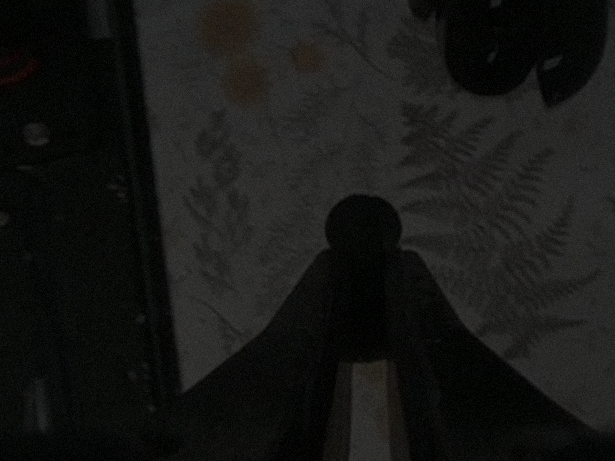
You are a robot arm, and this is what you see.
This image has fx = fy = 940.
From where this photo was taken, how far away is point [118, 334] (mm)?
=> 537
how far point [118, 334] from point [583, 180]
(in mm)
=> 272
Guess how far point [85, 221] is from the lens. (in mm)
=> 554
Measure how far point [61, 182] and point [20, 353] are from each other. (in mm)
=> 100
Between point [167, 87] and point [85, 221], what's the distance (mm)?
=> 93
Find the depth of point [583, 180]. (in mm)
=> 506
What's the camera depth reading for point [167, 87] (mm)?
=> 565
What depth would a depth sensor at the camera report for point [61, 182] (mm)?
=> 562
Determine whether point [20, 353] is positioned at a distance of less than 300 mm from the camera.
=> Nope
